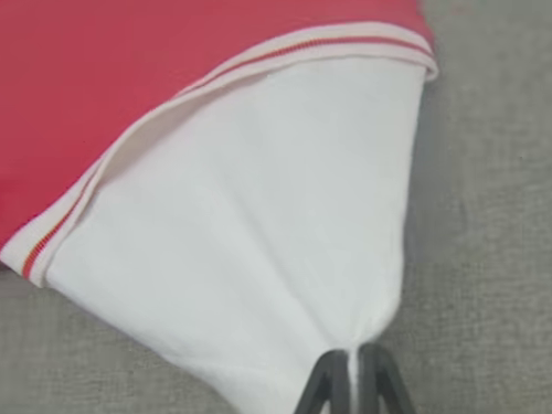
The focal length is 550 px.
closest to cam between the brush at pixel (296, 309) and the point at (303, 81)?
I can't tell, because I don't see any brush.
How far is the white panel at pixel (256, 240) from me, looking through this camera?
0.146 meters
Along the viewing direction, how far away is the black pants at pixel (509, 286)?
I don't see any black pants in this image.
